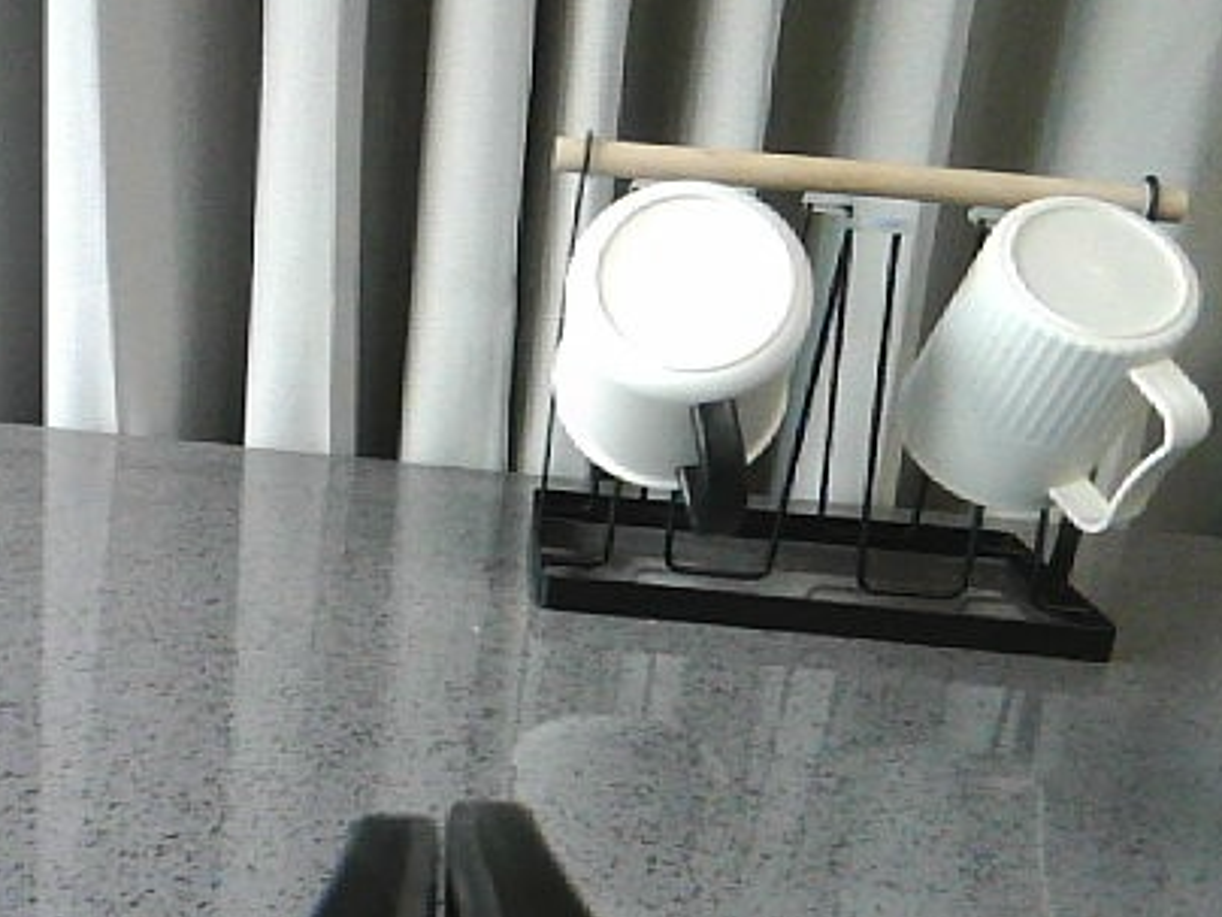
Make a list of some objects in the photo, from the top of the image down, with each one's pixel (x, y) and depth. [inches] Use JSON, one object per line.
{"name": "white mug", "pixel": [685, 298], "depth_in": 20.1}
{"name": "white mug", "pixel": [1069, 316], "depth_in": 20.2}
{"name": "black dish rack", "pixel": [609, 546], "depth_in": 24.1}

